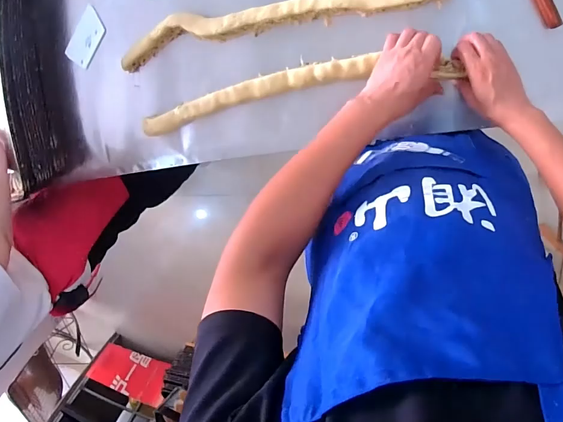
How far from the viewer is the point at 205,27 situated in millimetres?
582

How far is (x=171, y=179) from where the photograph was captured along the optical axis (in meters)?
1.27

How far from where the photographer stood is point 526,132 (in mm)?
400

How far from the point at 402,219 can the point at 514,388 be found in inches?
8.49

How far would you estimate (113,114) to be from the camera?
743mm

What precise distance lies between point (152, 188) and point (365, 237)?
3.170 ft

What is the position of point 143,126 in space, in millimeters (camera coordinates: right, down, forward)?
(-283, -153, 696)

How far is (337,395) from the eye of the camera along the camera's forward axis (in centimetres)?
22.3

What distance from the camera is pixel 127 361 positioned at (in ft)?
7.25

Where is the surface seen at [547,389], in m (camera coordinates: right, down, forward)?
(0.156, 0.123, 0.174)

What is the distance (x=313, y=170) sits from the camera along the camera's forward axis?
0.42 meters

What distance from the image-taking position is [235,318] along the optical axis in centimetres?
35.2

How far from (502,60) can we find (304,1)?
31.5 centimetres

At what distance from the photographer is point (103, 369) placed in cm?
214.6

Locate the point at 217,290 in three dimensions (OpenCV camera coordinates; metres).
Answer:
(-0.069, 0.081, 0.375)

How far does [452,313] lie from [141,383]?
2.29 metres
